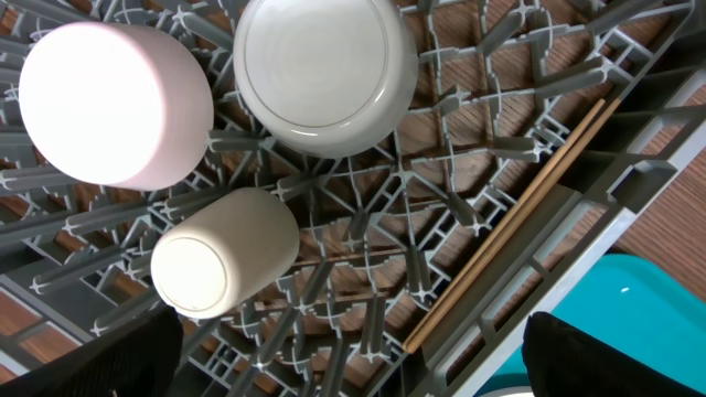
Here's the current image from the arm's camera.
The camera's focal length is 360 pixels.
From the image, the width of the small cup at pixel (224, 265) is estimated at 61 mm.
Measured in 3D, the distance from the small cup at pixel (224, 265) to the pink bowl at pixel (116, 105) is 121 mm.
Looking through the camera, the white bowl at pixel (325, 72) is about 200 mm away.
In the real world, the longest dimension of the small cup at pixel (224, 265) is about 104 mm.
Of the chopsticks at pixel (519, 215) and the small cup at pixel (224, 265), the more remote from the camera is the chopsticks.
